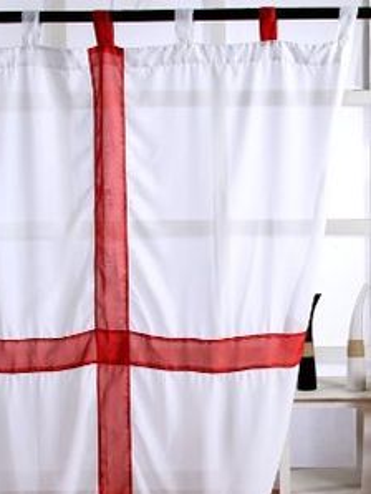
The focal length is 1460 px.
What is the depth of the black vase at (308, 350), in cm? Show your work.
Edge pixels: (315, 294), (310, 391)
Actual size ≈ 31.4 cm
Size in the image = √((315 − 310)² + (391 − 294)²) = 97 px
Distance = focal length × actual size ÷ size in the image = 1460 × 31.4 ÷ 97 = 472.6 cm
